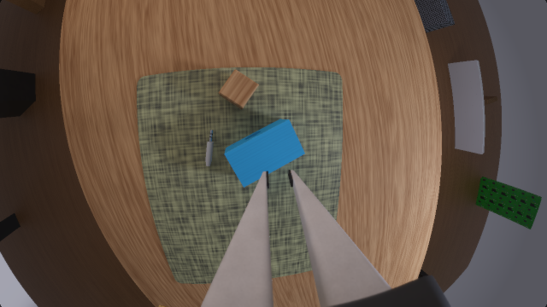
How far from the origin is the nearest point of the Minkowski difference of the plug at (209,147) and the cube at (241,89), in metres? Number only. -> 0.04
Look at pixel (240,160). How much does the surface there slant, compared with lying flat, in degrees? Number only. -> 0
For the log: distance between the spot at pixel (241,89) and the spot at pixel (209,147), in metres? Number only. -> 0.07
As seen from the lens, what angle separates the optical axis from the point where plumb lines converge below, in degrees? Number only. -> 16
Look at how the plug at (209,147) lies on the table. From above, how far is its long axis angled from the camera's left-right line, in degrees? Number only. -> 81
